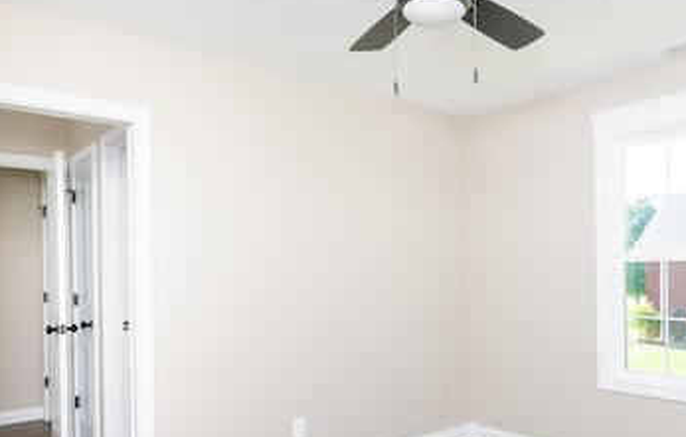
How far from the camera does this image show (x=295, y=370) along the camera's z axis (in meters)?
3.80

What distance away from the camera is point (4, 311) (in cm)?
586

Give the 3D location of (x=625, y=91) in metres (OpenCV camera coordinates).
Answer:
(1.80, -0.80, 3.65)

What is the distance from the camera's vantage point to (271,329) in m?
3.73

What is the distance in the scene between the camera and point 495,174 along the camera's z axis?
15.0 feet

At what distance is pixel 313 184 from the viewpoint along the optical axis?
13.1ft

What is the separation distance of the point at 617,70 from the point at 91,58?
2.97 meters

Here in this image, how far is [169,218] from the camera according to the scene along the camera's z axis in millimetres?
3431

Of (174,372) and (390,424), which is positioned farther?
(390,424)

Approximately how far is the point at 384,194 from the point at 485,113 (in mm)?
1102

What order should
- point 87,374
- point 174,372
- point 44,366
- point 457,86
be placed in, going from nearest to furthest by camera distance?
point 174,372
point 457,86
point 87,374
point 44,366

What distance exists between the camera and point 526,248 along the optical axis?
14.0 ft

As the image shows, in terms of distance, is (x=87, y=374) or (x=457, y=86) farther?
(x=87, y=374)

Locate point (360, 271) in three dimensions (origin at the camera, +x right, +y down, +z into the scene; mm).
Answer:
(140, 378, 4164)

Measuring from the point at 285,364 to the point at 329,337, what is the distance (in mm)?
361

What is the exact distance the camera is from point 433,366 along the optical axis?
447 cm

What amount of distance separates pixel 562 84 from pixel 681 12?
3.68 feet

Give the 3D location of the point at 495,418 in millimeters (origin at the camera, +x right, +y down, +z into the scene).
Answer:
(1191, 1559, 4430)

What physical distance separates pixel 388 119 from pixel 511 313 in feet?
5.61

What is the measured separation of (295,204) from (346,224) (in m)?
0.42

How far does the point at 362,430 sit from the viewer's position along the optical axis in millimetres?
4056

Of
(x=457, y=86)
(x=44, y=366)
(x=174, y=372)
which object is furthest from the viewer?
(x=44, y=366)
